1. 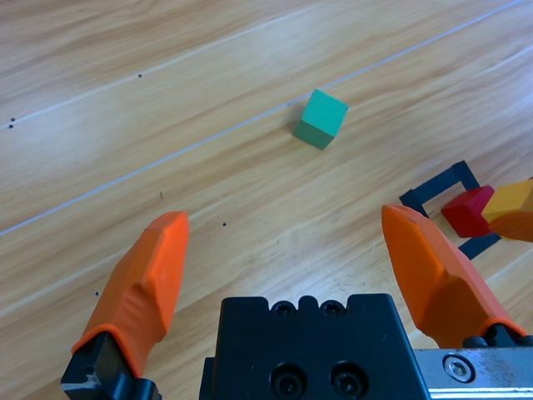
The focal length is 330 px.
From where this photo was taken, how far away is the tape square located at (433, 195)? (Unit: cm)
Around 38.0 centimetres.
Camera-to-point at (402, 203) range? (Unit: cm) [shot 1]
It's 37.1 centimetres away.
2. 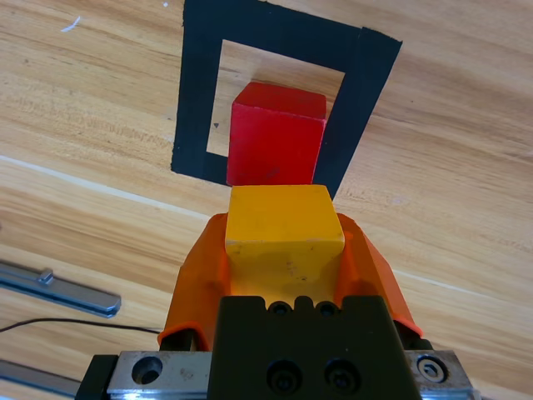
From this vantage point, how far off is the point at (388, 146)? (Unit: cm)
Somewhere near 17.6 centimetres.
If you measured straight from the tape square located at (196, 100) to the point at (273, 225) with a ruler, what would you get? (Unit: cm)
About 9.8 centimetres.
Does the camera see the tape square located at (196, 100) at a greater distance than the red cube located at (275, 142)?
yes
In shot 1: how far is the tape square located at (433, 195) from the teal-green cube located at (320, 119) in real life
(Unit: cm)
I get 16.5 centimetres.
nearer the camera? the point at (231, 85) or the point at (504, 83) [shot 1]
The point at (231, 85), I think.
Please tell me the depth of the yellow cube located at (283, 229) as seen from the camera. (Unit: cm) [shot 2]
The yellow cube located at (283, 229) sits about 11.6 centimetres away.
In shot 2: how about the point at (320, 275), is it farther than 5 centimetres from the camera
yes
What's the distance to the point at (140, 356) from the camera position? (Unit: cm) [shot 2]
Looks like 8.0 centimetres.
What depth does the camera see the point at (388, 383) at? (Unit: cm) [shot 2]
Roughly 6.3 centimetres from the viewpoint.
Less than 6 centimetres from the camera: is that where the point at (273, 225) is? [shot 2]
no
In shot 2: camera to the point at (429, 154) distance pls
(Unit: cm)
Roughly 17.5 centimetres from the viewpoint.
